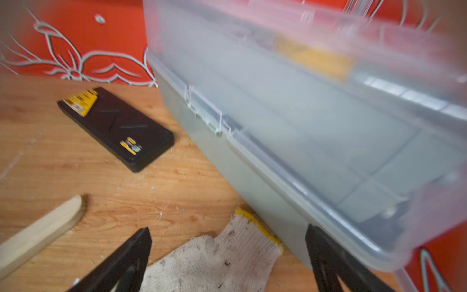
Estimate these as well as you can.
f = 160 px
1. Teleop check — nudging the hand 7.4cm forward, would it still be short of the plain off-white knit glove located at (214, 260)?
No.
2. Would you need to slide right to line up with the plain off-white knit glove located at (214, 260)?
No.
